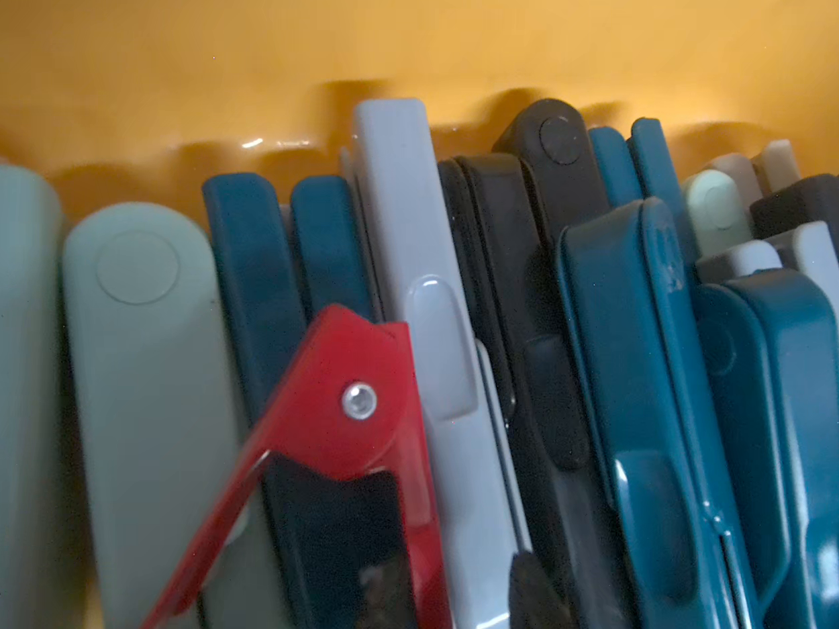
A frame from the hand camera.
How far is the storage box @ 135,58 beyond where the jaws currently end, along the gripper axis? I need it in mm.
52mm more.
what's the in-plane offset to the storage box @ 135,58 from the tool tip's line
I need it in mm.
About 72mm left and 91mm up.
